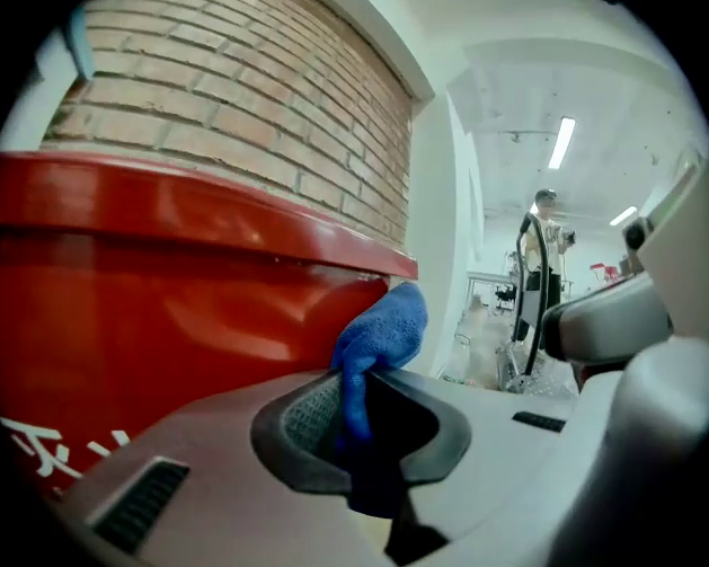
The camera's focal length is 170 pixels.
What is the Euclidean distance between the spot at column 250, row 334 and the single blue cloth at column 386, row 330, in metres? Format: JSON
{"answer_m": 0.076}

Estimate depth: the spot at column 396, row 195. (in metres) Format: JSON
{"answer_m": 0.598}

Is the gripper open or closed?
The gripper appears to be closed on a blue cloth.

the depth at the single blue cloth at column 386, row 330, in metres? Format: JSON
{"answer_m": 0.096}

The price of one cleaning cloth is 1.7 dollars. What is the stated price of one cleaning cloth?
1.7 dollars

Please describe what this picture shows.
A wide-angle view from a robotic gripper shows a blue cloth at its jaws beside a glossy red surface and a brick wall, with a person standing in a white room in the background.

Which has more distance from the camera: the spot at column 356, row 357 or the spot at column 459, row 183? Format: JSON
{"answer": "spot at column 459, row 183"}

